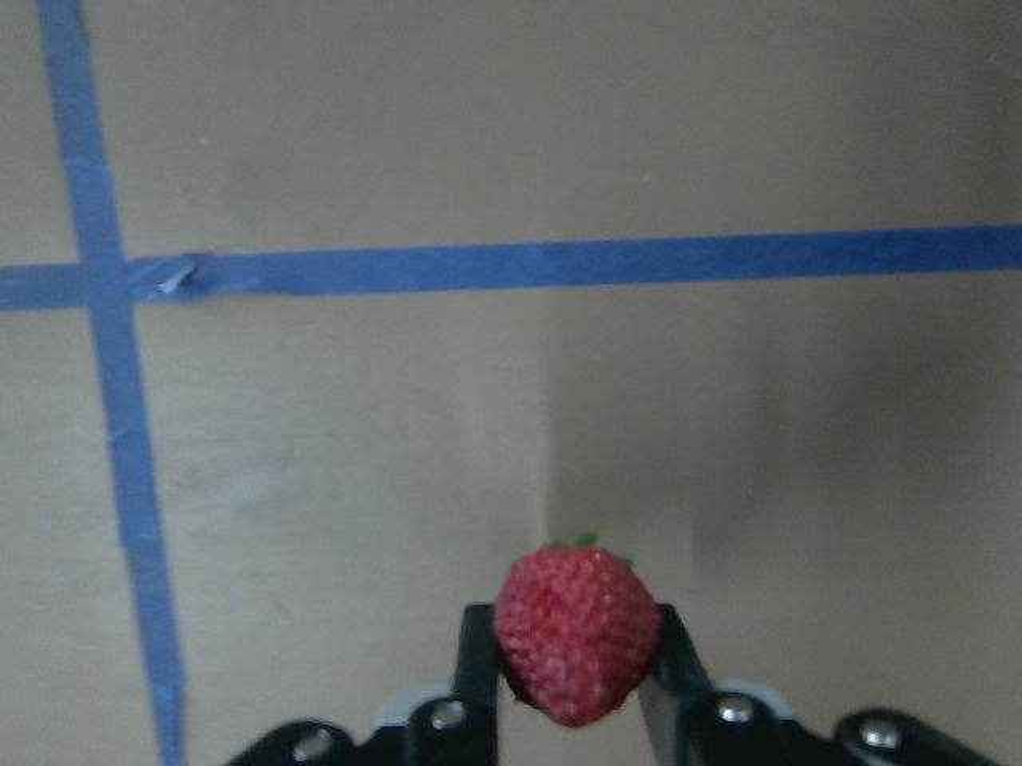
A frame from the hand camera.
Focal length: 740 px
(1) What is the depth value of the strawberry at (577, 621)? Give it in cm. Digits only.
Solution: 12.7
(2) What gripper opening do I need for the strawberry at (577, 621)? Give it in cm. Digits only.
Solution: 3.0
